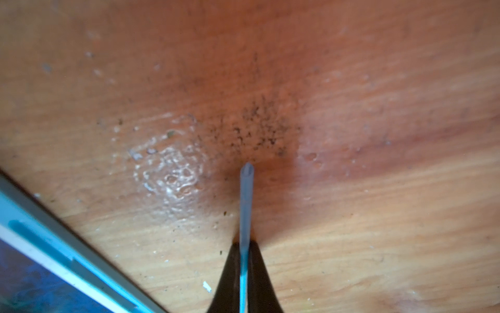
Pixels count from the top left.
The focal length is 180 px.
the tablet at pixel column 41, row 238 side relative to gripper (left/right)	Left.
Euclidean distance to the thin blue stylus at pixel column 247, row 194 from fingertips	1.6 inches.
